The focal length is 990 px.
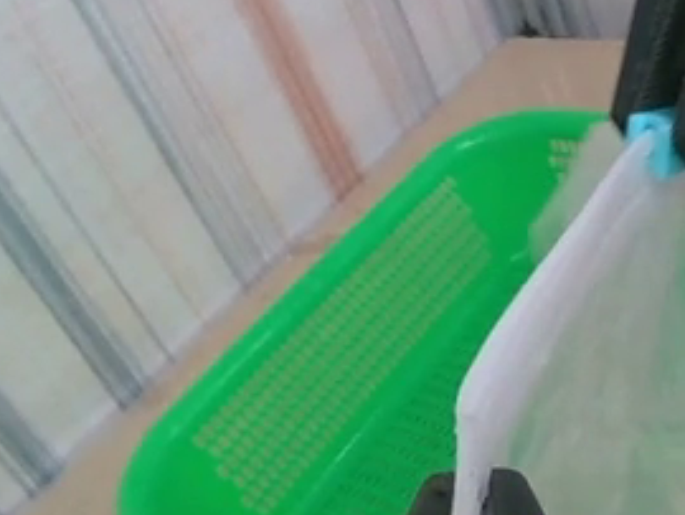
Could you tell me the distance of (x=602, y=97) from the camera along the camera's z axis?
2.724 feet

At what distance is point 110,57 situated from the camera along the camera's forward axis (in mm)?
737

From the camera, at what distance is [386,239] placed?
0.642 m

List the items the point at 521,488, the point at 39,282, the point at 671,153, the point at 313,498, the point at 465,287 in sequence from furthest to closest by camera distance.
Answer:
the point at 39,282 → the point at 465,287 → the point at 313,498 → the point at 671,153 → the point at 521,488

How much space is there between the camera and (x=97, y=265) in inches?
29.75

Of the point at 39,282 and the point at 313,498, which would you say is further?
the point at 39,282

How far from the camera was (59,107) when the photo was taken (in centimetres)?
71.6

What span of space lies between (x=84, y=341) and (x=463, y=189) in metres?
0.303

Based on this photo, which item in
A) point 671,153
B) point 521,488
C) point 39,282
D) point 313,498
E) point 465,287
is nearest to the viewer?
point 521,488

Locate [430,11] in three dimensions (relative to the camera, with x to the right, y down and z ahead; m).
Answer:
(0.086, -0.241, 0.950)

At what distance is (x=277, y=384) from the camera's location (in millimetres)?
595

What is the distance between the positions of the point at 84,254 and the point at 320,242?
0.187 metres

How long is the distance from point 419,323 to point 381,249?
5.8 cm

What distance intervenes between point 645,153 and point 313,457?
48.1 centimetres

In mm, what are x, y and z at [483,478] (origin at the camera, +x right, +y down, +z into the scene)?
(13, 21, 94)

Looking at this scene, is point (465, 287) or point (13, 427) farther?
point (13, 427)

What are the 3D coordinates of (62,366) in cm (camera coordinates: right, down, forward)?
(-20.0, 7.7, 75.0)

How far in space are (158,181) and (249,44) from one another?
137 millimetres

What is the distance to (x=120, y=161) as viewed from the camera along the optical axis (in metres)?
0.755

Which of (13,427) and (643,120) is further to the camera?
(13,427)

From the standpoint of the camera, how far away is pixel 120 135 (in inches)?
29.59

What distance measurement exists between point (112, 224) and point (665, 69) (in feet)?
2.101

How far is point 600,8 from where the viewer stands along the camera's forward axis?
3.194ft
